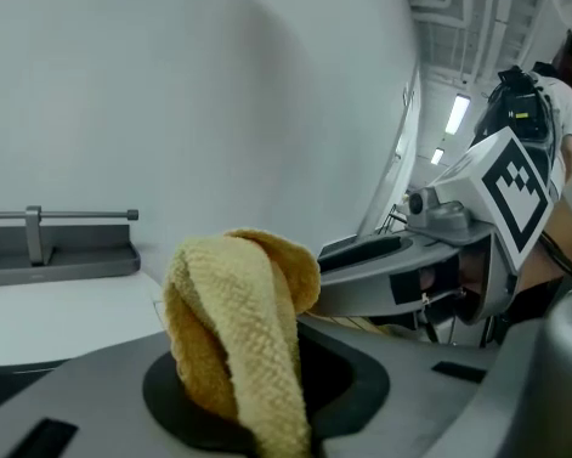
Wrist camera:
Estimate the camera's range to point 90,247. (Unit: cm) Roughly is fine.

about 21 cm

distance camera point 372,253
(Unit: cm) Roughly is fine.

about 17 cm

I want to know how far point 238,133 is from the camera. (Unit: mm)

about 379 mm

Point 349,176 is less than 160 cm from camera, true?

yes

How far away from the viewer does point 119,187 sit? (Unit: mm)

about 233 mm

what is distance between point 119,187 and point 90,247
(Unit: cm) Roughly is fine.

about 12 cm

